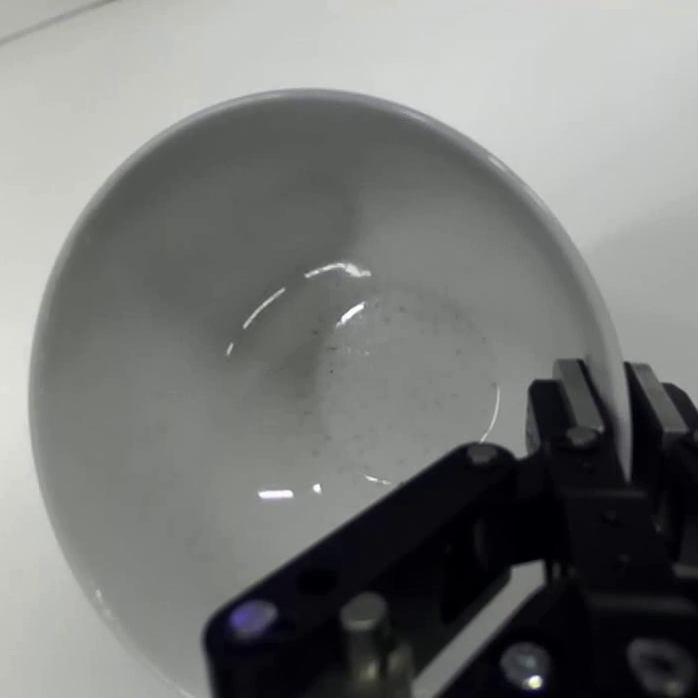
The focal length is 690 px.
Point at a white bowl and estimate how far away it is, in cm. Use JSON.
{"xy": [319, 293], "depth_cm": 22.3}
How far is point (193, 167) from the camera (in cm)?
17.7
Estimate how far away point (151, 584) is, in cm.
18.4
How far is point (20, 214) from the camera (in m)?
0.341
